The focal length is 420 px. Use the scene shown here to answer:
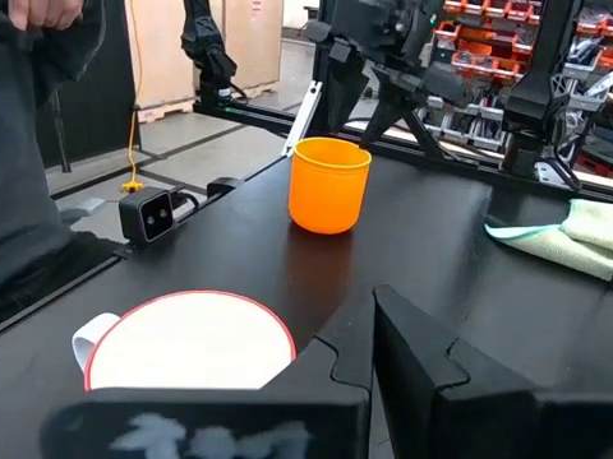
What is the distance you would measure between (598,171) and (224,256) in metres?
3.080

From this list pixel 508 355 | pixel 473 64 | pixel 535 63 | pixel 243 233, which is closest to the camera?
pixel 508 355

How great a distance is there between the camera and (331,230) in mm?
466

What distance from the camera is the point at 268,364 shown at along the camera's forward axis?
0.577ft

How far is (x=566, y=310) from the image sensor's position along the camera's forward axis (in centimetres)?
39.2

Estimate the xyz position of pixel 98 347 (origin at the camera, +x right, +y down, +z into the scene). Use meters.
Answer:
(-0.084, 0.048, 0.172)

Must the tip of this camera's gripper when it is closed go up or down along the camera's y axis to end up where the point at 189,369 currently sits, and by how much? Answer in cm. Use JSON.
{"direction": "down", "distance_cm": 3.8}

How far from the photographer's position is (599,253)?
0.473 metres

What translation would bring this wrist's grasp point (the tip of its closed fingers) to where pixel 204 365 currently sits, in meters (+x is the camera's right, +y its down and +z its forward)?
(-0.059, 0.037, 0.065)

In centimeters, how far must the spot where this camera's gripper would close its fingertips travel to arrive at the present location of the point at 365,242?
36.5

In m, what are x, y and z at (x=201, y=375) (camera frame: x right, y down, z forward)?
(-0.042, 0.059, 0.168)

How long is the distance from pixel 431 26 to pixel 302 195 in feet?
0.702

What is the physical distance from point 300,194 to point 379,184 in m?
0.207

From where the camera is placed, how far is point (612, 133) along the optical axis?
253.1 cm

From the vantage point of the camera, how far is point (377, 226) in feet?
1.656

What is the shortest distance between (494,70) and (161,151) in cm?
222.3

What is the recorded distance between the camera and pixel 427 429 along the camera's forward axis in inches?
2.40

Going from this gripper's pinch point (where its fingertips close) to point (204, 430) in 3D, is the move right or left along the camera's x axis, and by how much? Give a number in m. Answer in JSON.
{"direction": "left", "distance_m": 0.026}

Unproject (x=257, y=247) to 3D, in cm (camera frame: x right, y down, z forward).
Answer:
(-5.1, 2.0, 43.8)

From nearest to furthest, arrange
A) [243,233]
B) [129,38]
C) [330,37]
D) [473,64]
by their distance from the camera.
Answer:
[330,37] < [243,233] < [473,64] < [129,38]

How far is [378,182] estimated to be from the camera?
626mm

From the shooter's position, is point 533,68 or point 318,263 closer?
point 318,263

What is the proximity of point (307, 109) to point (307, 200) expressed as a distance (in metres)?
0.323

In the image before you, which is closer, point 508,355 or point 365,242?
point 508,355

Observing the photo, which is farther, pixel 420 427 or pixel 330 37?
pixel 330 37

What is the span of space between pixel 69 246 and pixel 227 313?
1.590ft

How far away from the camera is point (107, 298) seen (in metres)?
0.351
